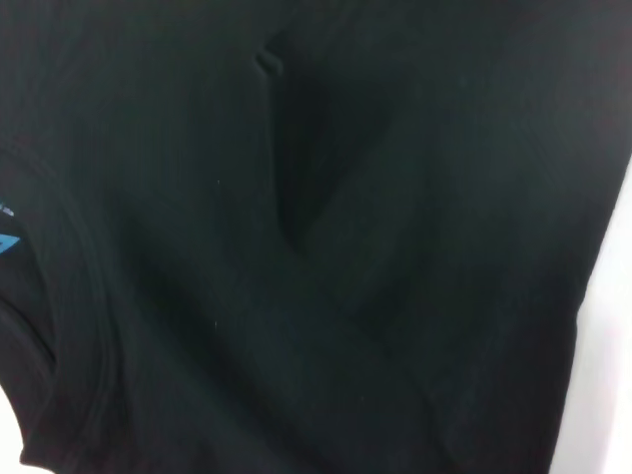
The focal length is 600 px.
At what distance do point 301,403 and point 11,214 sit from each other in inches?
6.32

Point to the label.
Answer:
(4, 238)

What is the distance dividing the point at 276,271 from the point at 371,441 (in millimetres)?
70

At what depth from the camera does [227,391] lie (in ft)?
0.744

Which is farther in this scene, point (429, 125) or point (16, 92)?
point (16, 92)

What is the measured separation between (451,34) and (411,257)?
8.1cm

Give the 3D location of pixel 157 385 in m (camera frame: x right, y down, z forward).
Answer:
(-0.062, 0.058, 0.238)

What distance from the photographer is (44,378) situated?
25.8 cm

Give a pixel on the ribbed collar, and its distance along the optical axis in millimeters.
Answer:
(70,326), 257 millimeters

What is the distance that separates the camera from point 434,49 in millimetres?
221

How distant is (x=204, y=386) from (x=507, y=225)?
0.410 ft

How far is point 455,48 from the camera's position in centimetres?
21.8

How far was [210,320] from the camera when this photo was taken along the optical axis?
0.236m

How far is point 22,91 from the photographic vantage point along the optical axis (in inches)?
11.25

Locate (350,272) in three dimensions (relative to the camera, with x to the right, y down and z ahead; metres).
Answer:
(0.012, 0.013, 0.219)

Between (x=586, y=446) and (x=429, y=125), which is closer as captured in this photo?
(x=586, y=446)

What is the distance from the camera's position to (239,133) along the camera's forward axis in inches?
9.60

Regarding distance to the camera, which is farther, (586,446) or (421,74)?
(421,74)

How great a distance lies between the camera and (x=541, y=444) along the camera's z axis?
19.2 centimetres
